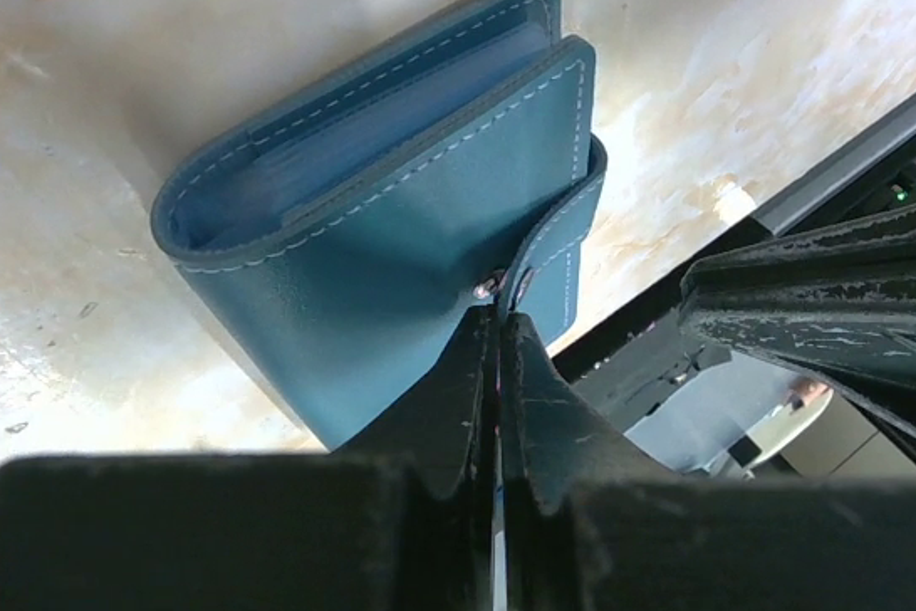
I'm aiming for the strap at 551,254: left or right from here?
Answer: Right.
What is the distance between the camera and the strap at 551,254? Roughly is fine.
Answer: 15 centimeters.
